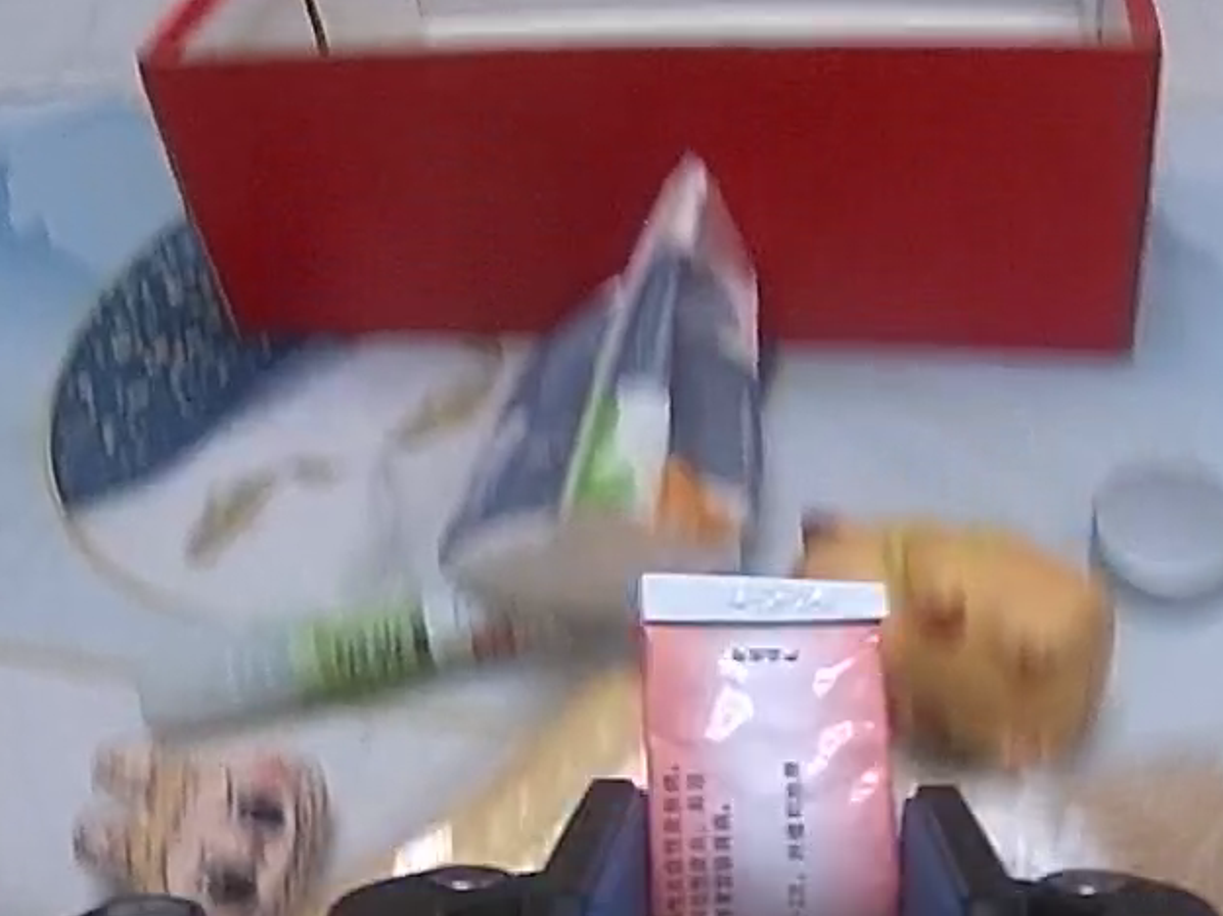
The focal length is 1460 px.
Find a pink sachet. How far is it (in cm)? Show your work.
Pixel: (760, 762)
Edges: (646, 770), (894, 761)
Size in the image = sqrt((894 - 646)^2 + (770 - 761)^2) = 248 px
Physical size ≈ 2.6 cm
Distance = focal length * physical size / size in the image = 1460 * 2.6 / 248 = 15.3 cm
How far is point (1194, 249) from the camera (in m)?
0.452
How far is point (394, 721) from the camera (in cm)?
34.6
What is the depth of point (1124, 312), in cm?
40.2
